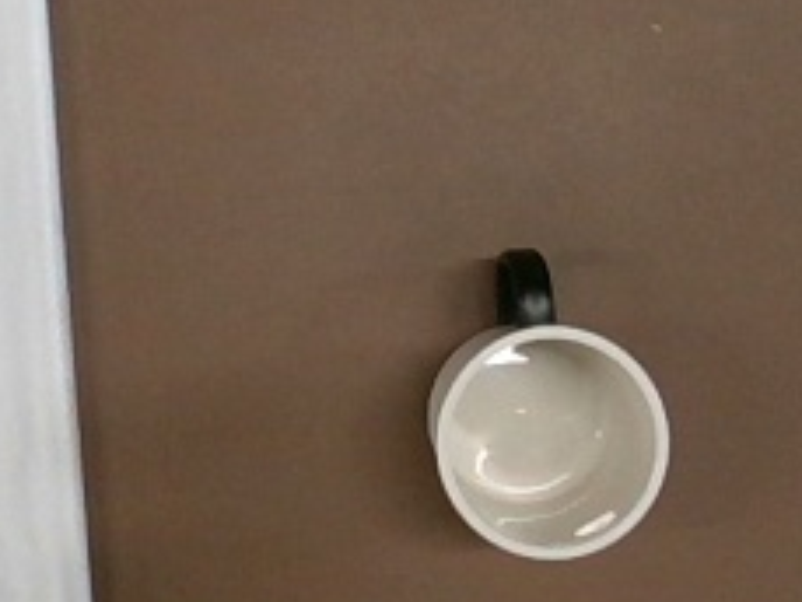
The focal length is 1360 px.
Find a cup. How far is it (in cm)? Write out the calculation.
Pixel: (544, 421)
Edge pixels: (463, 345), (628, 527)
Apparent span = sqrt((628 - 463)^2 + (527 - 345)^2) = 246 px
Physical span: about 10.8 cm
Distance from the camera = focal length * physical span / apparent span = 1360 * 10.8 / 246 = 59.7 cm
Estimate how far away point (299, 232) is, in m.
0.641
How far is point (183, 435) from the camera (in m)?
0.644
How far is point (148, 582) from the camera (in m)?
0.645
